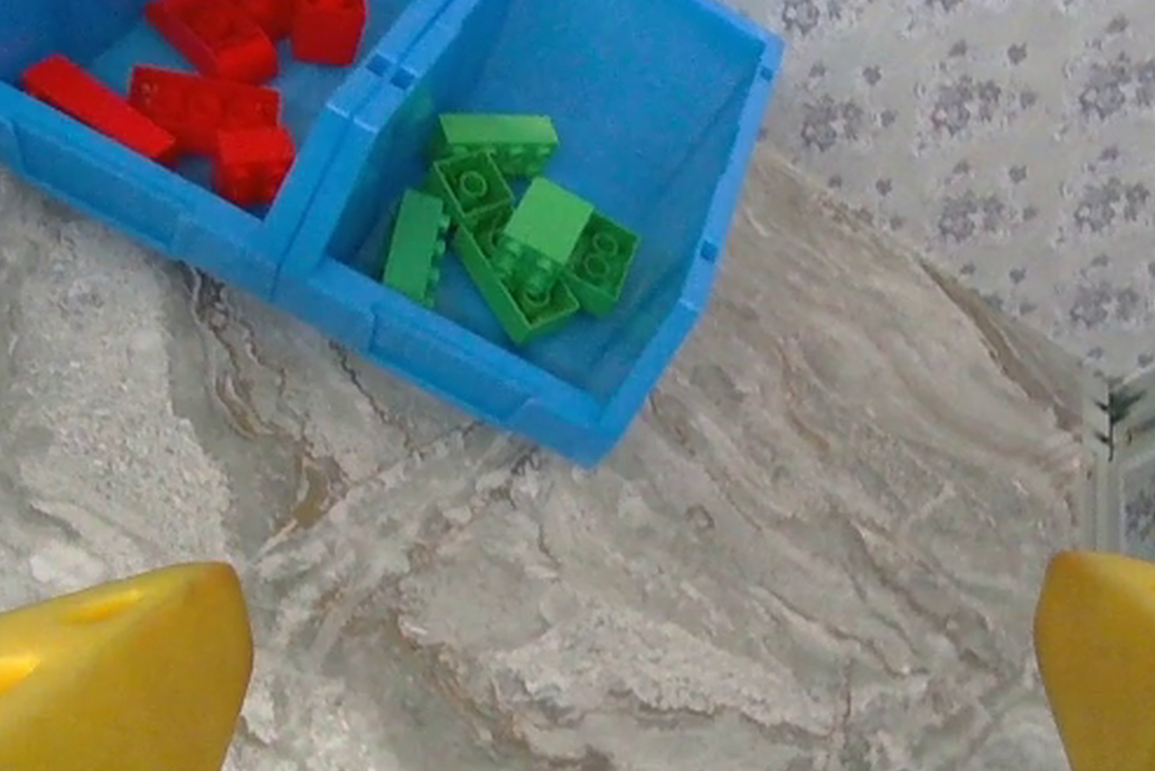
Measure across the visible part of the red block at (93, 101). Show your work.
Real size ≈ 6.8 cm
Endpoints: (31, 66), (176, 148)
Apparent size = √((176 − 31)² + (148 − 66)²) = 167 px
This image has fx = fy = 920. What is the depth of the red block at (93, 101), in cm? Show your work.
Distance = focal length × real size / apparent size = 920 × 6.8 / 167 = 37.5 cm
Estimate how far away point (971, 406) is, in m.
0.566
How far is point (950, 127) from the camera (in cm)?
58.8
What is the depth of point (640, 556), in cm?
41.4
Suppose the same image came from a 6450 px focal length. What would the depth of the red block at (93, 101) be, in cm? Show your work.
Distance = focal length × real size / apparent size = 6450 × 6.8 / 167 = 262.6 cm
